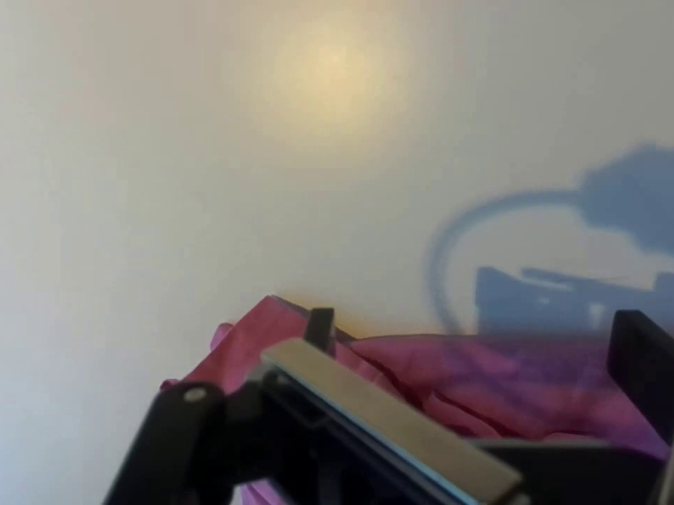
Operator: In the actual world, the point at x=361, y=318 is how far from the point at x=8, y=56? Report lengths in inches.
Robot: 10.7 in
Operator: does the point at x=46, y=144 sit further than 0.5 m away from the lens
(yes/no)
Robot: No
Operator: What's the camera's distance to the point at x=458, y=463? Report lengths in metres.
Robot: 0.076 m
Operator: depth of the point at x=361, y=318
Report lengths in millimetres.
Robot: 310 mm
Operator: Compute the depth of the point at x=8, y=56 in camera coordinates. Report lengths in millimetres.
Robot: 337 mm
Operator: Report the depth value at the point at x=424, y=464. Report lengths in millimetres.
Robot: 77 mm
